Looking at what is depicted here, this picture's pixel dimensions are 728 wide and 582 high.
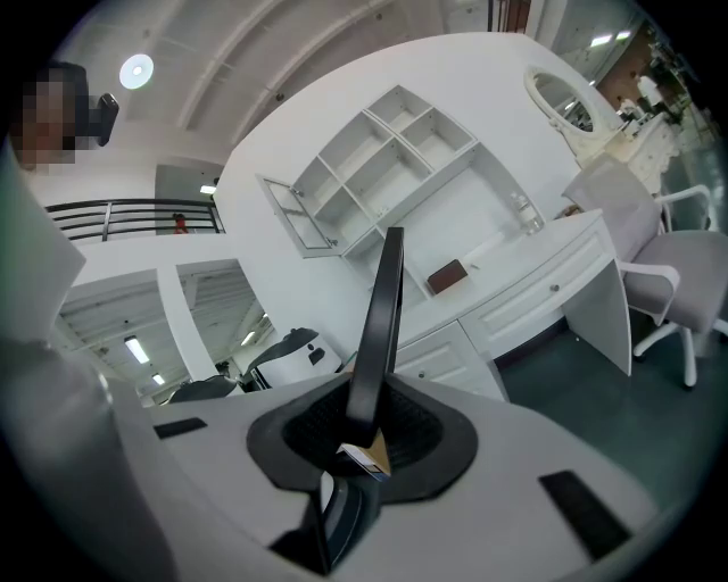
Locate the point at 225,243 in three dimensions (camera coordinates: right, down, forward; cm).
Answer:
(-187.0, -61.0, 188.3)

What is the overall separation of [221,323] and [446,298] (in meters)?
4.866

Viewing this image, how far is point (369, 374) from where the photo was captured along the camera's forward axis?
0.306ft

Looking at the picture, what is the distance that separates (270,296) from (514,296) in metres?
2.023

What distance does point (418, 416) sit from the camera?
6.5cm

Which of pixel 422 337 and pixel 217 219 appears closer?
pixel 422 337

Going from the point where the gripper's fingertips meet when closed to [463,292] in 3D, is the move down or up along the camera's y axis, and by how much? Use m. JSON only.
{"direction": "up", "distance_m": 0.041}

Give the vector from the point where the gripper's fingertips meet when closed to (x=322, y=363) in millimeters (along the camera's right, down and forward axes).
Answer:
(-304, 473, 1046)

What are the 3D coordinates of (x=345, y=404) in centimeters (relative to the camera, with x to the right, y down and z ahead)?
(-1.2, 6.8, 9.1)

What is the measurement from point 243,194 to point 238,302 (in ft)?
8.151

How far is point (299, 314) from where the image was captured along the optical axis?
5.329 feet

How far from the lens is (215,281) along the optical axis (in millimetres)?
2162

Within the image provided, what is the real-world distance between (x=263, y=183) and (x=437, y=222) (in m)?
1.067

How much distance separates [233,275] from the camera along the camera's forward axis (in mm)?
2383

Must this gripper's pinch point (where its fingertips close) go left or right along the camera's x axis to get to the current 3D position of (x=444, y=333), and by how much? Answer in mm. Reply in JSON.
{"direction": "right", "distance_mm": 252}

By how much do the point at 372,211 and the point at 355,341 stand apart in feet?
3.345

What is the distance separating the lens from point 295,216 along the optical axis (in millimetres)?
879

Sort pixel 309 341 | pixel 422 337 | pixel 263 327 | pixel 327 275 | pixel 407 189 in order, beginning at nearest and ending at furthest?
pixel 422 337 → pixel 407 189 → pixel 309 341 → pixel 327 275 → pixel 263 327

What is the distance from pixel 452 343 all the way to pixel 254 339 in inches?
256.35

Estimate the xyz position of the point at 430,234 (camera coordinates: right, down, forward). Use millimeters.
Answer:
(405, -346, 1020)

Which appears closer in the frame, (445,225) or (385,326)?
(385,326)

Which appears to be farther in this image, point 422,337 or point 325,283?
point 325,283

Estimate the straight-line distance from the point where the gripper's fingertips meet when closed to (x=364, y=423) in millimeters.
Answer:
34

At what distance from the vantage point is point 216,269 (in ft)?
5.987

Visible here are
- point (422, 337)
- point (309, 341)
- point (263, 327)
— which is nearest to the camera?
point (422, 337)

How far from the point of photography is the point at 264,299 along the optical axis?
1.827m

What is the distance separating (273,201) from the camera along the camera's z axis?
79.2 cm
